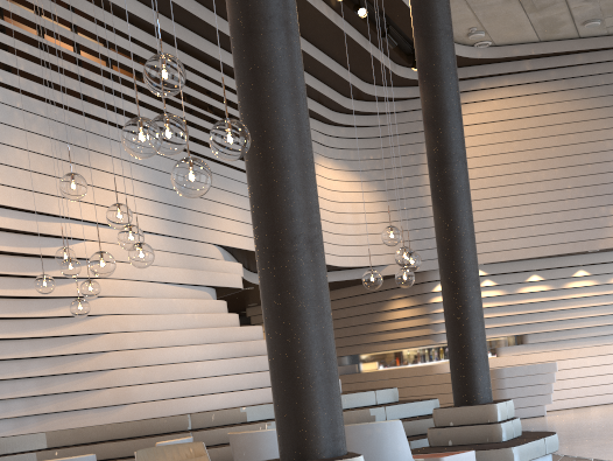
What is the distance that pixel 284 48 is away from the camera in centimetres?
569

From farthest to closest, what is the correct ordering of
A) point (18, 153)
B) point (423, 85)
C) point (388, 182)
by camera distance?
point (388, 182)
point (423, 85)
point (18, 153)

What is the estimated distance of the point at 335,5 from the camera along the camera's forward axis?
14257 millimetres

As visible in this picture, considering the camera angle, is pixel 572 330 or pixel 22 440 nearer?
pixel 22 440

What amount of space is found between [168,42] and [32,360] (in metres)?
4.60

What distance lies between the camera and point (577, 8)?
16015 millimetres

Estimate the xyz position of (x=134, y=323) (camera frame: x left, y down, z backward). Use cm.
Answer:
(175, 95, -1058)

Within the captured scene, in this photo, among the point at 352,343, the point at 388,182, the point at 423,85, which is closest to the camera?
the point at 423,85

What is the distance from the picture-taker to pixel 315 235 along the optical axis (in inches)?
220

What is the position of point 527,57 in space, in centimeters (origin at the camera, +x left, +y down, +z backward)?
(-366, -281, -1758)

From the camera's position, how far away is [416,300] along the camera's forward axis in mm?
18214

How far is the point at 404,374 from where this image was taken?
18840 millimetres

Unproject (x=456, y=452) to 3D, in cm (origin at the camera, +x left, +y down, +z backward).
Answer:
(-128, 187, -856)

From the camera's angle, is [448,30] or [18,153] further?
[448,30]

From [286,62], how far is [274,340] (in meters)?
1.46

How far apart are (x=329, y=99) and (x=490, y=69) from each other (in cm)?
290

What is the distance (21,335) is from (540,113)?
10.8m

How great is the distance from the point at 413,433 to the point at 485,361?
1688mm

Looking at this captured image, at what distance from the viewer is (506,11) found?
15790 mm

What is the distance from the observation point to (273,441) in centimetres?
830

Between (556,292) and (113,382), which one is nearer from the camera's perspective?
(113,382)

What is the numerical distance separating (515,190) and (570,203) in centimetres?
94

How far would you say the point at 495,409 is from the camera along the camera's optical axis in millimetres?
9224
